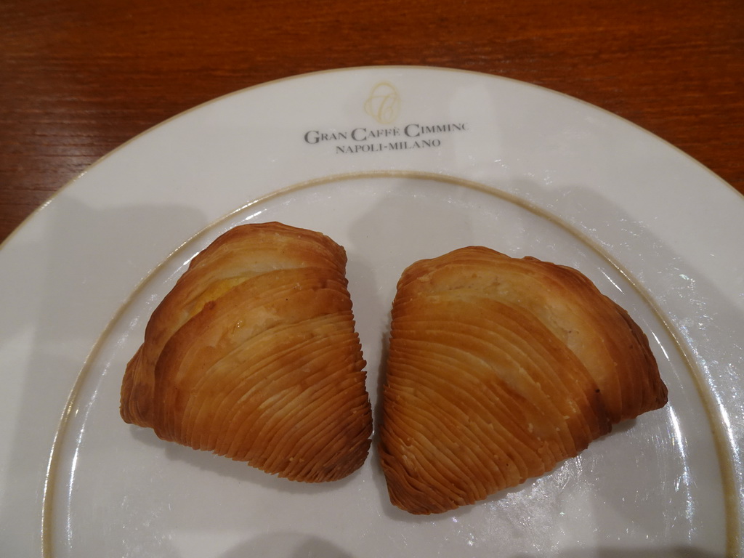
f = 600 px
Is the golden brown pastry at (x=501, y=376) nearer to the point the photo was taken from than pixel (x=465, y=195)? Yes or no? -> Yes.
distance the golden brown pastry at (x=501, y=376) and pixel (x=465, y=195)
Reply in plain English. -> The distance from the golden brown pastry at (x=501, y=376) to pixel (x=465, y=195) is 9 centimetres.
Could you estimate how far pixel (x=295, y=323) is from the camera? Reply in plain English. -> From the viewpoint of this photo, pixel (x=295, y=323) is 17 centimetres away.
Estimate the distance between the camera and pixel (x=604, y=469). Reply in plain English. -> From the lens, pixel (x=604, y=469) is about 20 centimetres away.
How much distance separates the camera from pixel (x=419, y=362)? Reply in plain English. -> The depth at pixel (x=419, y=362) is 18 centimetres.
